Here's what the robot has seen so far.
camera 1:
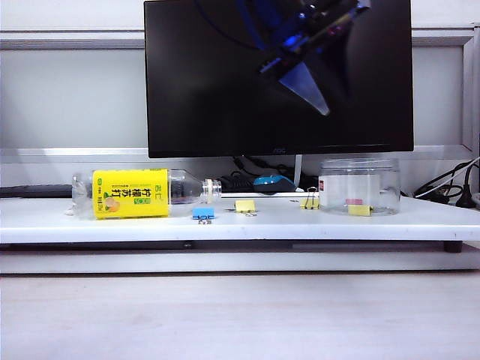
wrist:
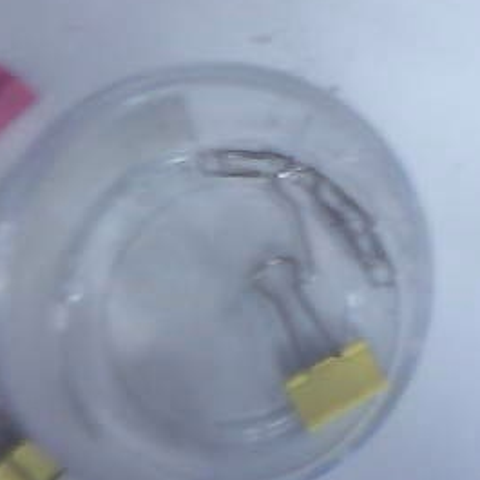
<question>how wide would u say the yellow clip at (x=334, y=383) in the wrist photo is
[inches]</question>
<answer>0.6 inches</answer>
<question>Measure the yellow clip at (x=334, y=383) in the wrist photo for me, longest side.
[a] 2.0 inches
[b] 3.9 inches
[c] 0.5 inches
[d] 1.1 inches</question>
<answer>d</answer>
